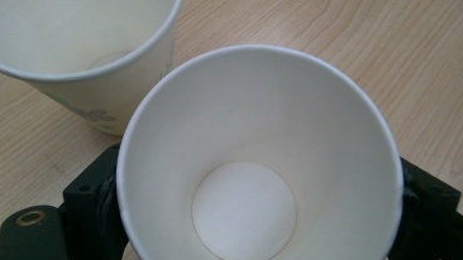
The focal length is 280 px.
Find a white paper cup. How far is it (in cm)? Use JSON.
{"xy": [244, 189], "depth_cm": 13.6}
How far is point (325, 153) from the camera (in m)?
0.09
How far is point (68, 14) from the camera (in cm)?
12.8
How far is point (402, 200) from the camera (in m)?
0.07
